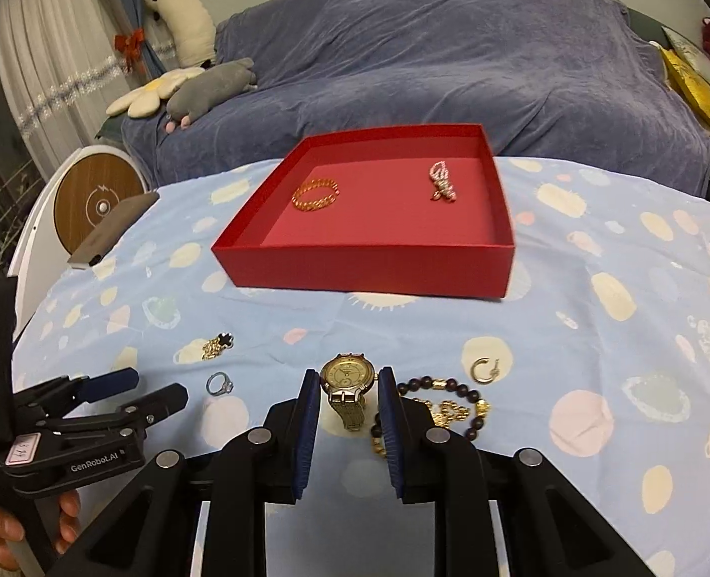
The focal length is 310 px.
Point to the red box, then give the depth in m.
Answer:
(377, 272), 0.220 m

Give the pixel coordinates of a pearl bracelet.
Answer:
(441, 181)

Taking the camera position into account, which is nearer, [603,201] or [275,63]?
[603,201]

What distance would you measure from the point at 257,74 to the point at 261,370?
1484mm

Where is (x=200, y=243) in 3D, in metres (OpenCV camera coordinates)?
(-0.192, -0.057, 0.349)

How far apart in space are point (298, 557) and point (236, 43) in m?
1.843

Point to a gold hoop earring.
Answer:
(485, 371)

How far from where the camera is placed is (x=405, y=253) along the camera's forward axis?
201 mm

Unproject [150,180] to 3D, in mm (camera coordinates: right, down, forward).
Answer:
(-871, -472, 1054)

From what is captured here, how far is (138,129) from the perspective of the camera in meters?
0.943

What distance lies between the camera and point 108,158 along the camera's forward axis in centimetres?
84.4

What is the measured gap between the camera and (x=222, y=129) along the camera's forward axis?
88.8 centimetres

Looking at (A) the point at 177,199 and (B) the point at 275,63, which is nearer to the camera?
(A) the point at 177,199

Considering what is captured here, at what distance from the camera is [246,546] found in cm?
3.8

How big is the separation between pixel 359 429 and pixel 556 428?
123 millimetres

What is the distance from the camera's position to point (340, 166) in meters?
0.404

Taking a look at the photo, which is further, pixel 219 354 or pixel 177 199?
pixel 177 199

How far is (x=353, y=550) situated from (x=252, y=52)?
1.735 metres

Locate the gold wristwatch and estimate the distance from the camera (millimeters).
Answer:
[348, 379], 118 millimeters

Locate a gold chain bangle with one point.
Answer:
(316, 195)

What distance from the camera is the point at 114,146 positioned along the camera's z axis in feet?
3.049

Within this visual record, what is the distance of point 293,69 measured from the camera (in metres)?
1.062
